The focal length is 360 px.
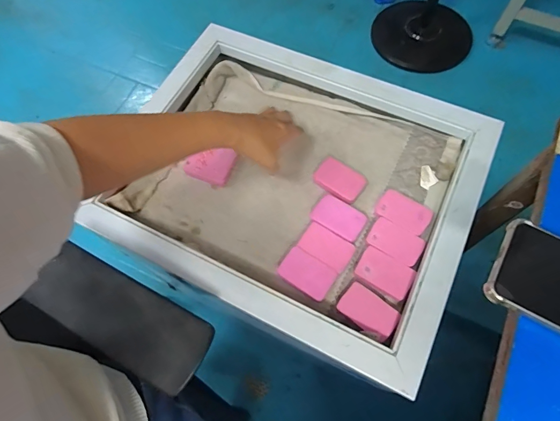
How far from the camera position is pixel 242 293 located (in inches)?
17.57

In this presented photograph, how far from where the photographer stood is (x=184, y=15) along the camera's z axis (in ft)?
5.116

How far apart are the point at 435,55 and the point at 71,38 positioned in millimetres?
1494

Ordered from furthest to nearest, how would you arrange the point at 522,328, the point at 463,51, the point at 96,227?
the point at 463,51, the point at 96,227, the point at 522,328

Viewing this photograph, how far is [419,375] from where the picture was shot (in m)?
0.395

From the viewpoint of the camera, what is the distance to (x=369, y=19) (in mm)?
1434

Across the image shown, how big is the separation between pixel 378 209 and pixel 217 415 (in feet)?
1.104

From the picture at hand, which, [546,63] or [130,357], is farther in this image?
[546,63]

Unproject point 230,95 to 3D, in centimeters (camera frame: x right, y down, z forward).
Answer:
(-8.7, -20.3, 63.6)

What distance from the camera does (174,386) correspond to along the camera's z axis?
334 millimetres

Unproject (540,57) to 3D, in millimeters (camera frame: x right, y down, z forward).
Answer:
(977, -573, 1352)

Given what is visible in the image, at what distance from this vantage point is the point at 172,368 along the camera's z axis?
0.339 meters

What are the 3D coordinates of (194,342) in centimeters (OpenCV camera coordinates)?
(-8.3, 12.8, 35.0)

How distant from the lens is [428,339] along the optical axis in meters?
0.414

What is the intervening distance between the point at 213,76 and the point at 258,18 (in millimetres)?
1039

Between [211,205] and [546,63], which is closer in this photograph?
[211,205]

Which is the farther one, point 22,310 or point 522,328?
point 22,310

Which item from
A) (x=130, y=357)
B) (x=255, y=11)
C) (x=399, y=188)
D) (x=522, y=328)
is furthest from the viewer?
(x=255, y=11)

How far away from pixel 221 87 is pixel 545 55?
4.447ft

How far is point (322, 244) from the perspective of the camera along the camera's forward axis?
1.621ft

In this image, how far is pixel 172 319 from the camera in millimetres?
354

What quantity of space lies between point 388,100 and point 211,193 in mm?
313

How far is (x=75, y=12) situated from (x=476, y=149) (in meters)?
1.737
